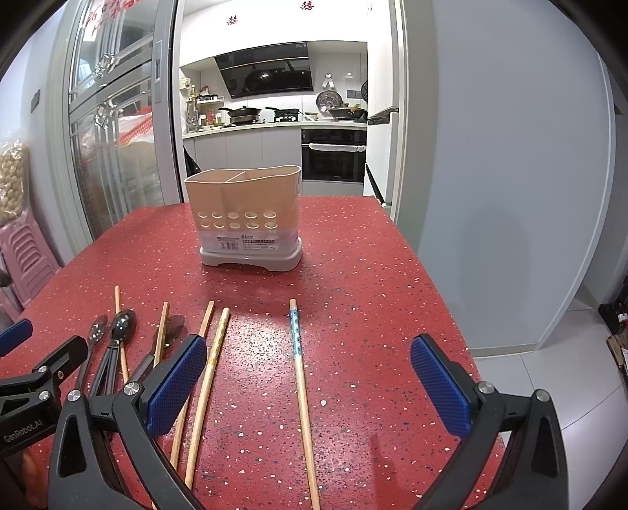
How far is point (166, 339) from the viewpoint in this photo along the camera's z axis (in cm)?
21.1

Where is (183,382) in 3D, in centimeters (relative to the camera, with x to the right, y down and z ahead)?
(-5.0, 4.6, 8.1)

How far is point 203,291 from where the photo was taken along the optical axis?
0.295 m

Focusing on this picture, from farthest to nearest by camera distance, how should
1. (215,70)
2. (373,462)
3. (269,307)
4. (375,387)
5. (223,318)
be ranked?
1. (215,70)
2. (269,307)
3. (223,318)
4. (375,387)
5. (373,462)

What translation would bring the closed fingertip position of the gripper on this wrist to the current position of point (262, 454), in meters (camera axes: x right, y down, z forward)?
(-0.033, 0.098, 0.004)

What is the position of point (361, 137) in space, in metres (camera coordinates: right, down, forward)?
(0.433, -1.039, 1.695)

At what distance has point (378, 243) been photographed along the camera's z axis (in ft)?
1.294

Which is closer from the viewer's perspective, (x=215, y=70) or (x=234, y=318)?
(x=234, y=318)

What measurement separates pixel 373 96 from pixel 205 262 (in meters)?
1.046

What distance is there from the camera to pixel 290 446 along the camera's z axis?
14.1cm

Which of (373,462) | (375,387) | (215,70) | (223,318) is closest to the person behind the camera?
(373,462)

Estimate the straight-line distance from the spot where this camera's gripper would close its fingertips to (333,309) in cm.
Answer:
14.0

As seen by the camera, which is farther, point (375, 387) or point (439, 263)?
point (439, 263)

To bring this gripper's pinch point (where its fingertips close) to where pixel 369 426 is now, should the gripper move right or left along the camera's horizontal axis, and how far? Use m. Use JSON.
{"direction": "right", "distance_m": 0.047}

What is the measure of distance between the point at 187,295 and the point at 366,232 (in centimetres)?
31.7

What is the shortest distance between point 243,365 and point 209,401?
0.048m

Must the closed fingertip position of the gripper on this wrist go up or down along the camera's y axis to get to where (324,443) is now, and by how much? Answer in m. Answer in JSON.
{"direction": "down", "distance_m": 0.091}

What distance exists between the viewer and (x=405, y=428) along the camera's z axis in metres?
0.146

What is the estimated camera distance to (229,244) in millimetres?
320

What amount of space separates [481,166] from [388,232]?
296 mm

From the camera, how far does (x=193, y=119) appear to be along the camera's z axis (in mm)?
1935

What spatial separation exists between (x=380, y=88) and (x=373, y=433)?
3.082 feet

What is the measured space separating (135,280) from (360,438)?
1.216 ft

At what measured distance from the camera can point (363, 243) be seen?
1.300 ft

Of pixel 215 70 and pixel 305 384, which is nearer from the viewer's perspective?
pixel 305 384

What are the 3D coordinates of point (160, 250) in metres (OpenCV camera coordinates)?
(-0.274, -0.032, 0.392)

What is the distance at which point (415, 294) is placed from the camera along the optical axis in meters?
0.281
